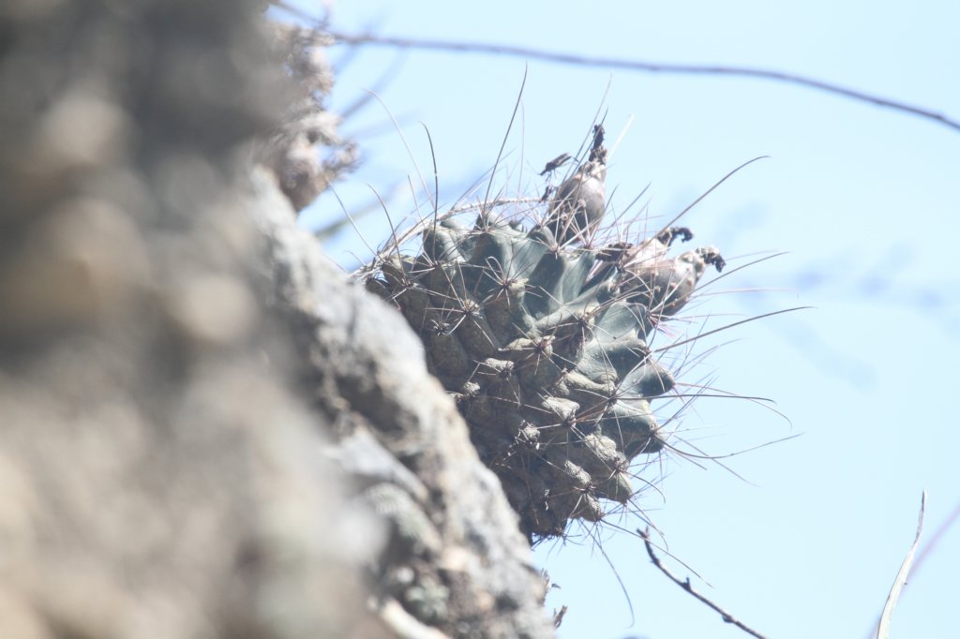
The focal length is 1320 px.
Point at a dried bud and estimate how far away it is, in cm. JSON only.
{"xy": [578, 203], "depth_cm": 38.4}
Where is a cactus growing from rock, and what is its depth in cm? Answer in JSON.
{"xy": [549, 343], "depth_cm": 35.1}
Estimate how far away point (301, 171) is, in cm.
27.8
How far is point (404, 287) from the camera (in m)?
0.359
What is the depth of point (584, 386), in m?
0.358
